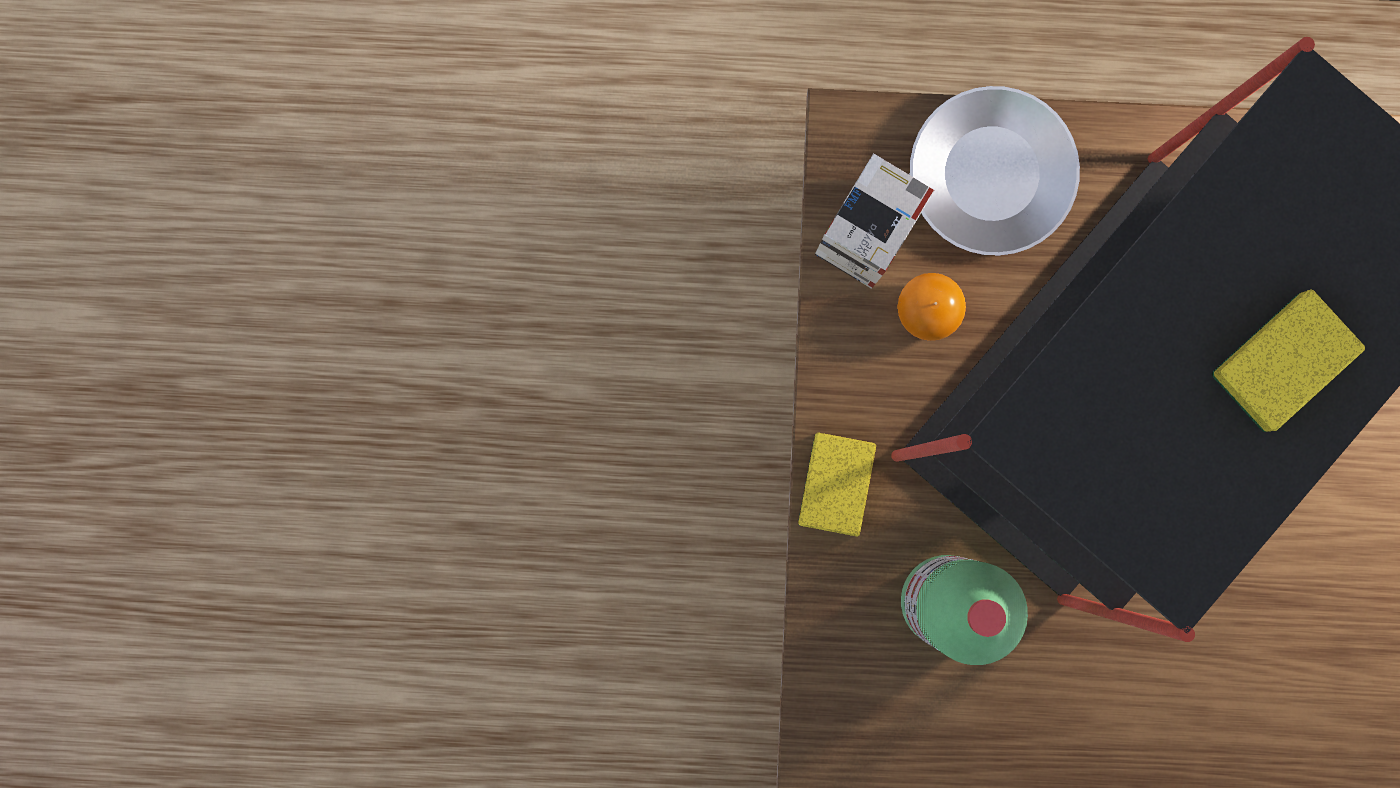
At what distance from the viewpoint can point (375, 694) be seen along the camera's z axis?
2818 millimetres

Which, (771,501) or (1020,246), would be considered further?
(771,501)

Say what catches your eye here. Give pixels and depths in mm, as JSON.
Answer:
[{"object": "bottle", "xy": [965, 608], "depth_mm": 1897}]

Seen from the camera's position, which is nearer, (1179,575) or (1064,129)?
(1179,575)

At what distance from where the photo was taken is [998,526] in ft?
7.12

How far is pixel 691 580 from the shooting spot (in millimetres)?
2824

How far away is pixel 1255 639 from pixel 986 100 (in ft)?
1.89

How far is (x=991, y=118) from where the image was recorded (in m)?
2.19

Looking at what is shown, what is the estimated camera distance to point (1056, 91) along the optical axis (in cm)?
285.1

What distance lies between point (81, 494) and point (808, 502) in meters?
1.10

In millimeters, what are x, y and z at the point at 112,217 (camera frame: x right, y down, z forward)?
(-732, -220, 2844)

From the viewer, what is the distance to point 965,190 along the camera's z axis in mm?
2194

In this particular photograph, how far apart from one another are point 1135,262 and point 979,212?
1.853 feet

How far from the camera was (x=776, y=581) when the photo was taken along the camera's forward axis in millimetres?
2824

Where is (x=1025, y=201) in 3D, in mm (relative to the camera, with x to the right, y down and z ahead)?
(313, -185, 2193)

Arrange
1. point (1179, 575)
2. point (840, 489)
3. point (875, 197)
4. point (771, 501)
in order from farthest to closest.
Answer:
point (771, 501) > point (840, 489) > point (875, 197) > point (1179, 575)

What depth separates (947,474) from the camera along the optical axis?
217.3cm

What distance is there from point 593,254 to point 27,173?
713 mm
